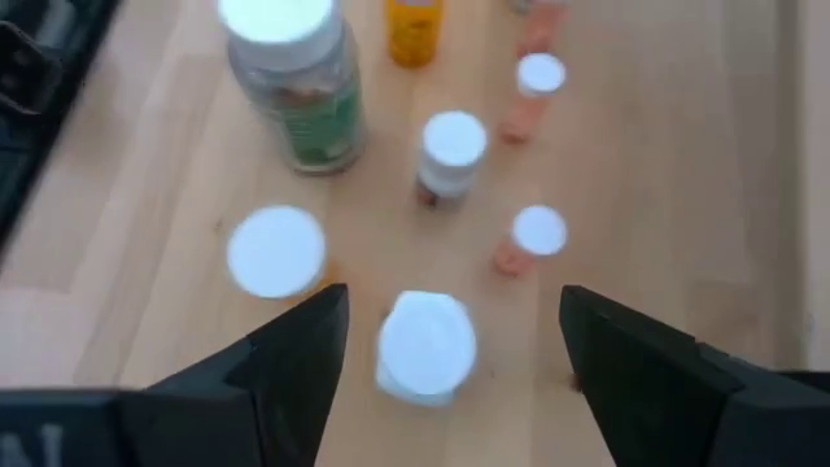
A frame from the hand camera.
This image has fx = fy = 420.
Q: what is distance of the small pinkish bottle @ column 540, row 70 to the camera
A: approx. 9.2 in
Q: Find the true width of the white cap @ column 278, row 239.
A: approx. 1.7 in
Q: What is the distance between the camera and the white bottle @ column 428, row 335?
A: approx. 6.5 in
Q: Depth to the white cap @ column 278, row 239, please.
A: approx. 7.5 in
